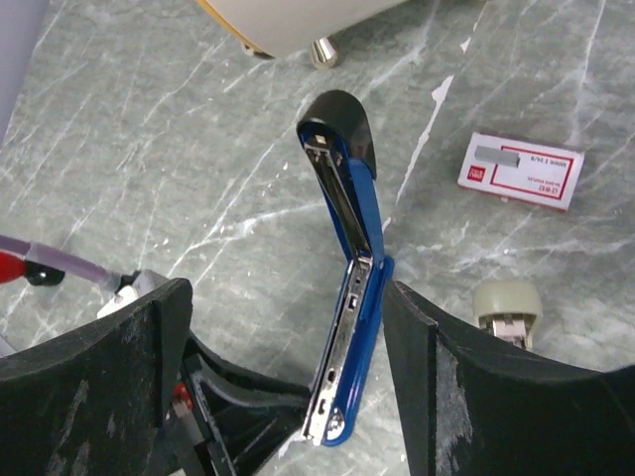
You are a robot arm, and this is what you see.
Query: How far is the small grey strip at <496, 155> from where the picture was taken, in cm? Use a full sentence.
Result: The camera is separated from the small grey strip at <496, 155> by 28.8 centimeters.
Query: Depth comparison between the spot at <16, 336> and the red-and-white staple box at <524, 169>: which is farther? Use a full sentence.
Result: In this photo, of the spot at <16, 336> and the red-and-white staple box at <524, 169>, the more distant one is the spot at <16, 336>.
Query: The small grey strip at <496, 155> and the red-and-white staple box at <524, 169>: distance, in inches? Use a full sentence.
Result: The distance of the small grey strip at <496, 155> from the red-and-white staple box at <524, 169> is about 0.8 inches.
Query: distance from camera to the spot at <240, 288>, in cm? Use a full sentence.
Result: The range from the camera to the spot at <240, 288> is 37.8 centimeters.
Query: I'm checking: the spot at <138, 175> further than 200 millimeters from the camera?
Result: Yes
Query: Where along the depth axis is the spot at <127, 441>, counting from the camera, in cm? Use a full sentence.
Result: In camera coordinates, the spot at <127, 441> has a depth of 9.5 centimeters.
